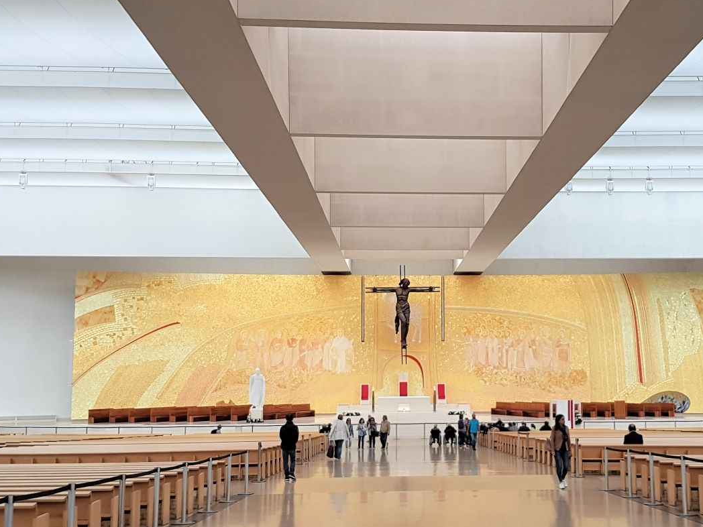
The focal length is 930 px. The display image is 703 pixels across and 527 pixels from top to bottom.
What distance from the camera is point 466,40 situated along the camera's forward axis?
10977 mm

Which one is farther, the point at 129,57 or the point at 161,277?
the point at 161,277

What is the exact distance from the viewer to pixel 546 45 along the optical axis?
36.1 ft

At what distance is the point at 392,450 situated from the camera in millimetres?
22766

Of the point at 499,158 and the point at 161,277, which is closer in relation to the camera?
the point at 499,158

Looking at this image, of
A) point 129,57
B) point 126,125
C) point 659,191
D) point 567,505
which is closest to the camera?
point 567,505

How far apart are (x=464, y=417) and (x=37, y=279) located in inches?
644

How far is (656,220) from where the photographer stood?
29690 millimetres

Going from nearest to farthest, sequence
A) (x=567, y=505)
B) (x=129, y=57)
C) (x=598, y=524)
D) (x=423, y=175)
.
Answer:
1. (x=598, y=524)
2. (x=567, y=505)
3. (x=423, y=175)
4. (x=129, y=57)

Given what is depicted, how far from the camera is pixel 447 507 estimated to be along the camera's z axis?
10681 mm

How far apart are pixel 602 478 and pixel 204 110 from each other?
28.6ft

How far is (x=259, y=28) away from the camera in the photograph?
31.5 feet

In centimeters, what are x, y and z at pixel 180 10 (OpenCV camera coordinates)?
(-143, -215, 816)

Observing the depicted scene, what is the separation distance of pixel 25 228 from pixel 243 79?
22.5m

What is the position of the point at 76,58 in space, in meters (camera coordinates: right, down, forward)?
(-5.19, -3.90, 18.56)

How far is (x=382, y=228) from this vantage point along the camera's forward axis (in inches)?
903

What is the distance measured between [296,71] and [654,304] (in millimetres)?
24759

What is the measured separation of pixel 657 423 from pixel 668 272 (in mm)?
6348

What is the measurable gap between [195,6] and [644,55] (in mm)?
4249

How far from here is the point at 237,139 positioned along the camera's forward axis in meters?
12.4

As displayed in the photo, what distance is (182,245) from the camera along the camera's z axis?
30.7 meters

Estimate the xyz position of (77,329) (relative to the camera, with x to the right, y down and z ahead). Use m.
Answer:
(-9.41, 2.31, 33.55)

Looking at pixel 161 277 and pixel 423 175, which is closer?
pixel 423 175
